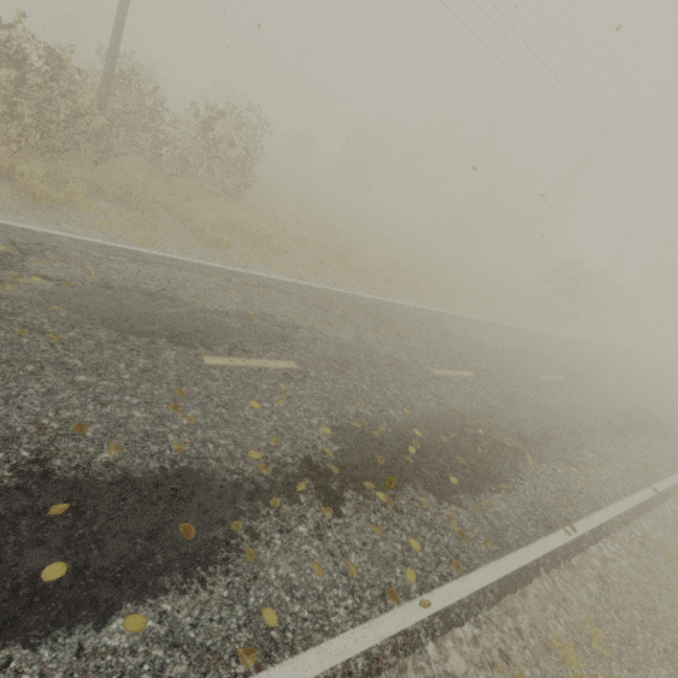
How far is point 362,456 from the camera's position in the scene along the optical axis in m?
5.94

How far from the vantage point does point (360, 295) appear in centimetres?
1216

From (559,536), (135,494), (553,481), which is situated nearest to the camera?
(135,494)

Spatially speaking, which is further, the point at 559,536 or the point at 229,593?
the point at 559,536

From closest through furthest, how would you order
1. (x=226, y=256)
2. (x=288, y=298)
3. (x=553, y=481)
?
1. (x=553, y=481)
2. (x=288, y=298)
3. (x=226, y=256)

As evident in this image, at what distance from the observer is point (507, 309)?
21149 mm

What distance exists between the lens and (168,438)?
4693 mm

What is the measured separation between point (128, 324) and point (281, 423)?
243cm

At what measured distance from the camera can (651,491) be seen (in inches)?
374

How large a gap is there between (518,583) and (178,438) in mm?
4222

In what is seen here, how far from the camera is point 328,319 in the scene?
9.37 meters

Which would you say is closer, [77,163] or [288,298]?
[288,298]

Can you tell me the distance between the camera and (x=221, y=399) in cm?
560

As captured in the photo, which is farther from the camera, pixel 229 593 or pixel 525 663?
pixel 525 663

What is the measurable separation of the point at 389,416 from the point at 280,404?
1.88m

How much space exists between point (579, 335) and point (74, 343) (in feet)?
80.7

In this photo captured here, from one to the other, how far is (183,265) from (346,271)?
620 cm

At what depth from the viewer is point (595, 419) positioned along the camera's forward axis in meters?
11.7

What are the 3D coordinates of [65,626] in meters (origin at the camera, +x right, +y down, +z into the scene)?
(-1.73, 1.81, 3.09)

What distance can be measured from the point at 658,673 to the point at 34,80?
14.4m

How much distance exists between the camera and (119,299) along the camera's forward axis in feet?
21.2
